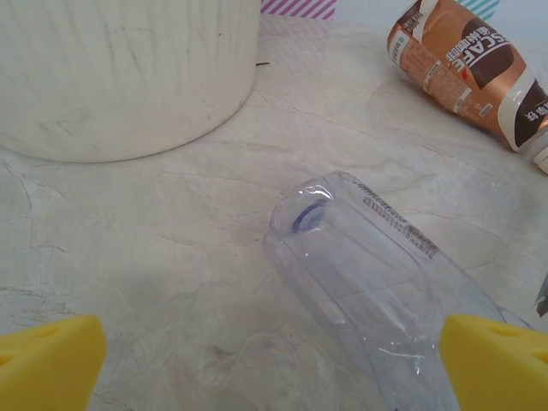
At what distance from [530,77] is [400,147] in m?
0.096

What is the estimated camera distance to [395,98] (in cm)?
28.4

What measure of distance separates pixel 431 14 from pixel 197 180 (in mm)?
217

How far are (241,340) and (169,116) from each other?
0.128m

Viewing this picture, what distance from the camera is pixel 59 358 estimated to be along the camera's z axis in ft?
0.246

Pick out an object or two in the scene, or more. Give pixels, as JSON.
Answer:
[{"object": "clear bottle", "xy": [368, 265]}]

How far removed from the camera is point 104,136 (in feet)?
0.598

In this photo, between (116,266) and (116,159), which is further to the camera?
(116,159)

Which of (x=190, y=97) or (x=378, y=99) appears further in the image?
(x=378, y=99)

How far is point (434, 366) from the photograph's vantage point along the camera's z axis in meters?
0.145

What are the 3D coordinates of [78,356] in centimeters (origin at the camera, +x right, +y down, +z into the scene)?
(-4.7, 3.7, 8.2)

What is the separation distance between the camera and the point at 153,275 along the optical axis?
168 millimetres

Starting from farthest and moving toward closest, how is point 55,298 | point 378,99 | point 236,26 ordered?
point 378,99, point 236,26, point 55,298

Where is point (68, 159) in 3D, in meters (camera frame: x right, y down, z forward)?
(-0.121, -0.028, 0.201)

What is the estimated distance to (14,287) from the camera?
16.0 cm

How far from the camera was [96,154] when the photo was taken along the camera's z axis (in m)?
0.197

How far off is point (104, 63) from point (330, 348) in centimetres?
16.2

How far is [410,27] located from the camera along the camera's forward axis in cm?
26.1
